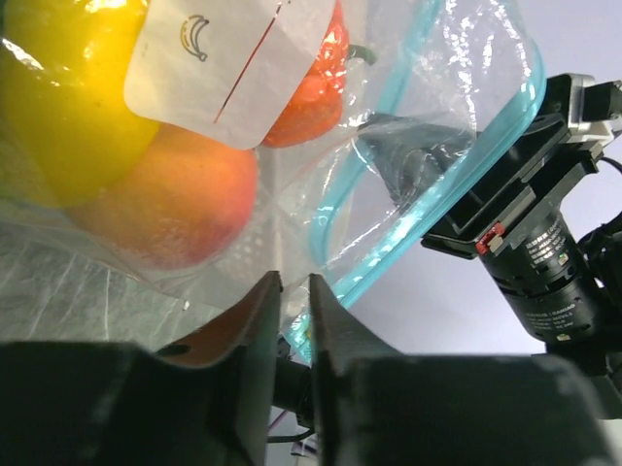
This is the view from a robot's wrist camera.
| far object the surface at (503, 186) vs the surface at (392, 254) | The surface at (503, 186). |
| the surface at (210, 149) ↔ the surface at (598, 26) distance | 79.2 centimeters. |
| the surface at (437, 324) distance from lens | 72.5 centimeters. |
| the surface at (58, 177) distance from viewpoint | 10.1 centimeters. |
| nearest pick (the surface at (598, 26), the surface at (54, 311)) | The surface at (54, 311). |
